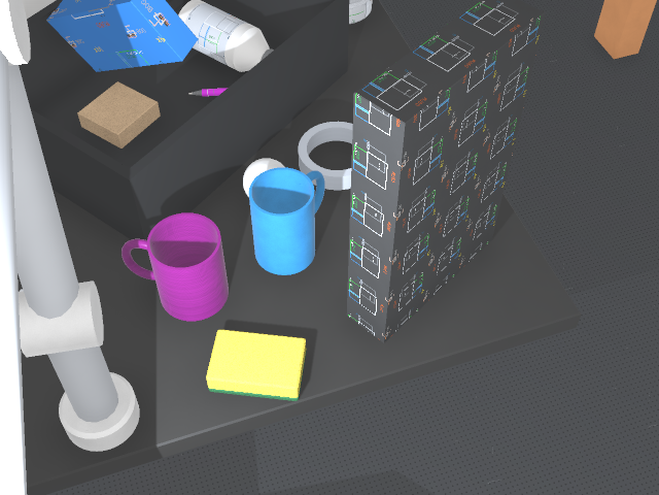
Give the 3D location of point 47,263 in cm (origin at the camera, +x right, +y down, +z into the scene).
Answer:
(-22.1, 1.3, 68.0)

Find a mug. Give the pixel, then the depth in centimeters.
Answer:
(285, 232), 93.3 centimeters

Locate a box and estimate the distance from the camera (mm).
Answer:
(435, 159), 767 mm

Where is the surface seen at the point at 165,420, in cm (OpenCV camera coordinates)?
(-16.6, 17.5, 87.8)

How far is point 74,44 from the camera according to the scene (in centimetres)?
112.1

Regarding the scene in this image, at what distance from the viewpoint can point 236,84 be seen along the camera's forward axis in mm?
1017

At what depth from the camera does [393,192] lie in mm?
751

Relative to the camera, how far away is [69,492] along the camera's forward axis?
172.6 cm

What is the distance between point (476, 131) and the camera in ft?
2.64

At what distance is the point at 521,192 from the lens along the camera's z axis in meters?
2.23

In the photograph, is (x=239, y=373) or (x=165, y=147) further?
(x=165, y=147)

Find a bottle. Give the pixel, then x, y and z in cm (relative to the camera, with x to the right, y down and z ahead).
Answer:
[224, 36], at (-14.1, -28.3, 116.7)

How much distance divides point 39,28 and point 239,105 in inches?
11.51

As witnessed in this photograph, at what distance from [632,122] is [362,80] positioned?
1437 mm

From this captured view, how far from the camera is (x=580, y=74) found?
252.0 centimetres

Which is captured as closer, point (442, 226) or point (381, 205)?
point (381, 205)

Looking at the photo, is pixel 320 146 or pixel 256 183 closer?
pixel 256 183

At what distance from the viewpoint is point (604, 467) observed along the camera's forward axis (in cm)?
176.2

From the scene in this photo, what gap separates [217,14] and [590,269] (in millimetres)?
1240

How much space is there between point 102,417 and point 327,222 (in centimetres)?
35.7
